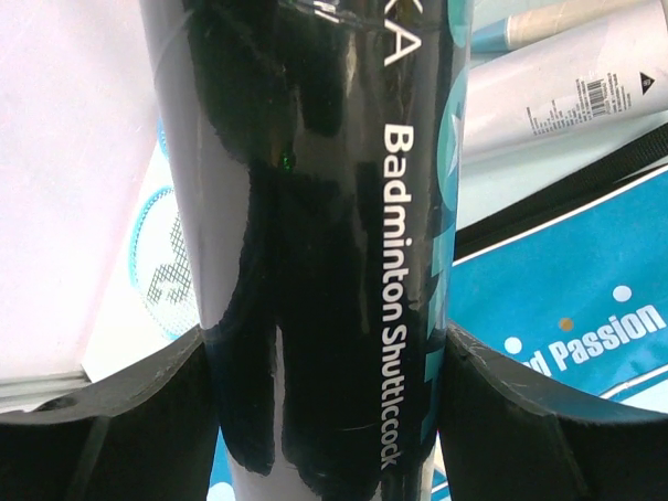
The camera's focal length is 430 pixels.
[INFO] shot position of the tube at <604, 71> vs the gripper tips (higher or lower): higher
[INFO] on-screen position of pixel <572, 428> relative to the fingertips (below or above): below
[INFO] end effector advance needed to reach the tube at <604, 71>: 6.4 in
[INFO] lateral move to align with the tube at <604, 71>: 6.2 in to the right
